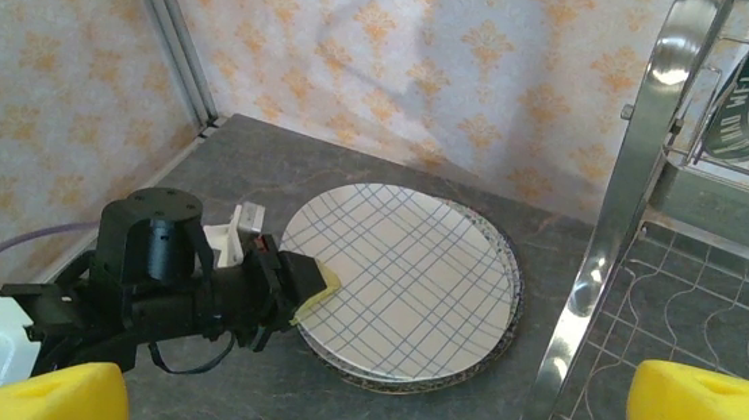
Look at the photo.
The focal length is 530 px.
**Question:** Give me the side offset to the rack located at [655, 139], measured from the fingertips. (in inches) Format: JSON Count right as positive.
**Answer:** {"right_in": 5.7}

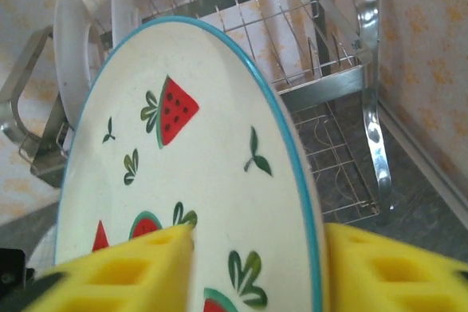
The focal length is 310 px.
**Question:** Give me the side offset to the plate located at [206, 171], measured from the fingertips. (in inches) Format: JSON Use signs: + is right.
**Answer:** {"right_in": -0.9}

